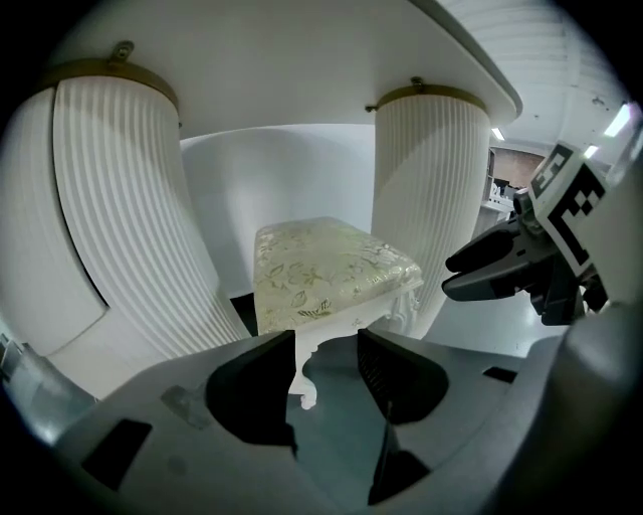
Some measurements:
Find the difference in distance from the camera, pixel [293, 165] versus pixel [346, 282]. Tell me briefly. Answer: by 0.316m
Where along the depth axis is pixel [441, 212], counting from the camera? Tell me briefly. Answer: Approximately 0.239m.
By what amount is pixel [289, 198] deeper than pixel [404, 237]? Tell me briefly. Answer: About 0.250m.
